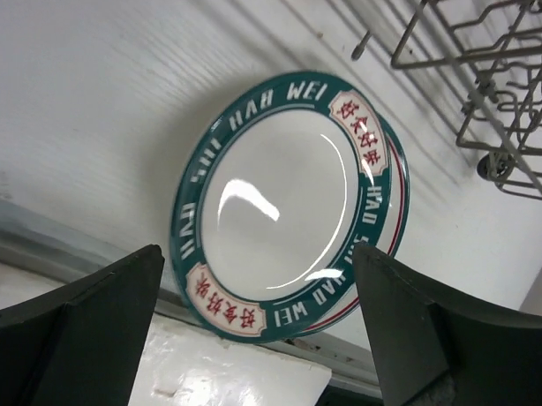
Operator: At what distance from the camera does the surface at (365, 322) appear? Reply in plain English.
Robot: Around 5.2 inches.
Operator: At what distance from the camera does the surface at (395, 194) appear? Reply in plain English.
Robot: Around 12.4 inches.
Operator: At what distance from the camera does the surface at (402, 184) appear? Reply in plain English.
Robot: Around 12.3 inches.
Operator: At what distance from the camera does the surface at (231, 243) appear? Reply in plain English.
Robot: Around 10.1 inches.
Operator: At what distance from the camera does the surface at (63, 399) appear? Reply in plain English.
Robot: Around 3.0 inches.
Operator: At what distance from the camera does the surface at (515, 163) appear? Reply in plain English.
Robot: Around 14.6 inches.
Operator: Compute the depth of the surface at (277, 199) in camera coordinates. Reply in plain English.
Robot: Roughly 10.3 inches from the viewpoint.
